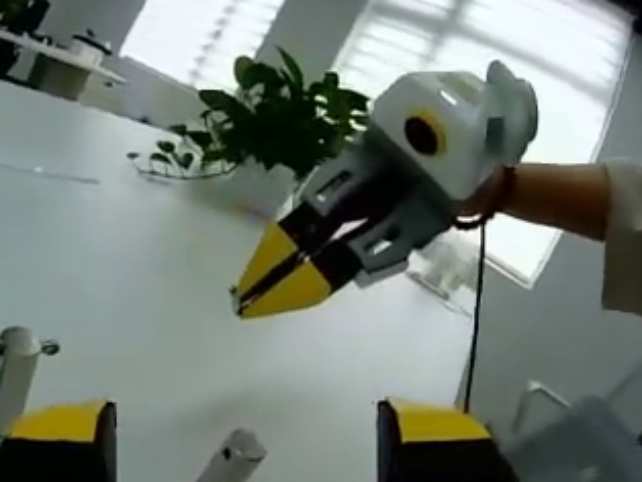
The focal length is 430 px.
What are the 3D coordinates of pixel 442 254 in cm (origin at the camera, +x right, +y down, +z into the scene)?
(44.0, 5.0, 152.1)

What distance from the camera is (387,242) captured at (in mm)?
251

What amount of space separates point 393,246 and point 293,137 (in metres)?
0.673

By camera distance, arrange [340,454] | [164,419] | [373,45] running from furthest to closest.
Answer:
[373,45] > [340,454] > [164,419]

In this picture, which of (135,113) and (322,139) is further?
(135,113)

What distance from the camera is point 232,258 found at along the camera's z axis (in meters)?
0.605

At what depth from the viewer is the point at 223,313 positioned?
0.434 meters

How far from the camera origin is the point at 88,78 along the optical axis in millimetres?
2796

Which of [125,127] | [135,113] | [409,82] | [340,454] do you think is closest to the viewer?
[409,82]

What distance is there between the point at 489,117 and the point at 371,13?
2.890 m

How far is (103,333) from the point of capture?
0.942 ft

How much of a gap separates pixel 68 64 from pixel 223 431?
362.4 cm

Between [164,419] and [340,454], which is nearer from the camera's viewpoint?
[164,419]

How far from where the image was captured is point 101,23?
12.994 feet

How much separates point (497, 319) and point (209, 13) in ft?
10.718

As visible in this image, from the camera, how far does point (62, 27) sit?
430.5 centimetres

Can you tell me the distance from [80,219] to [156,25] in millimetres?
3994

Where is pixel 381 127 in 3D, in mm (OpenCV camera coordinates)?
(37, -65, 247)

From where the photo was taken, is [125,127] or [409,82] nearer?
[409,82]

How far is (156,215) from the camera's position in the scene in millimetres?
587

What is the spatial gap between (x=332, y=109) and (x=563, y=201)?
26.28 inches

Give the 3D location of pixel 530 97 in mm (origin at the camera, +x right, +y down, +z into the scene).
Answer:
(116, -74, 205)

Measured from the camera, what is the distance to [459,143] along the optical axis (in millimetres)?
211
